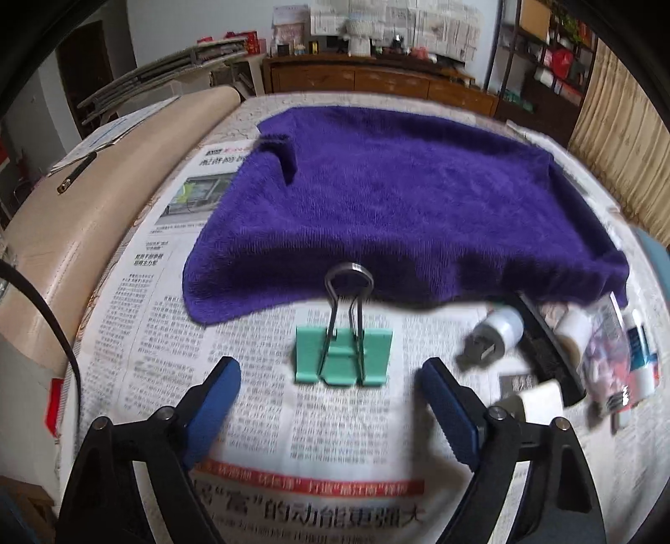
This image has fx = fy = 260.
[request] How far away does the surface at (339, 360) sit from the point where this was shot, in cm?
[reply] 10.8 cm
[request] closer to camera: the surface at (238, 386) or the surface at (390, 149)?
[reply] the surface at (238, 386)
[request] Do you think the surface at (396, 343) or the surface at (338, 71) is closer to the camera?
[reply] the surface at (396, 343)
[request] Give me the depth of the surface at (288, 219). (Unit: cm)
[reply] 15.5 cm
[request] Depth of the surface at (382, 264) from the viewer, in cm?
[reply] 11.0 cm
[request] How far does the surface at (339, 360) sit from the surface at (338, 71), in cm?
[reply] 198.8 cm
